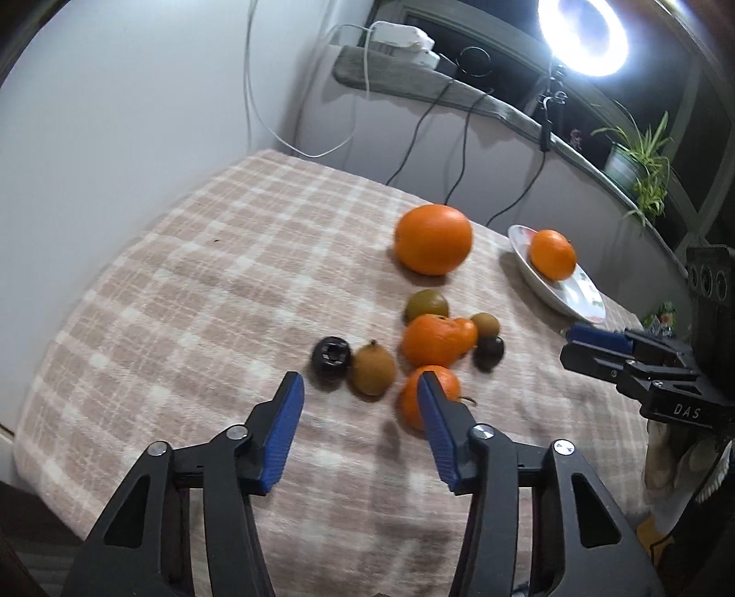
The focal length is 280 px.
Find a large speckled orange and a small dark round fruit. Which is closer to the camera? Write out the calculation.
Large speckled orange: pixel (432, 241), depth ~ 21.9 cm
Small dark round fruit: pixel (330, 357), depth ~ 14.4 cm
Comparison: 14.4 < 21.9
Closer: small dark round fruit
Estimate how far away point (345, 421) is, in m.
0.140
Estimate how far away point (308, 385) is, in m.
0.149
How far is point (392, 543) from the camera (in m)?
0.099
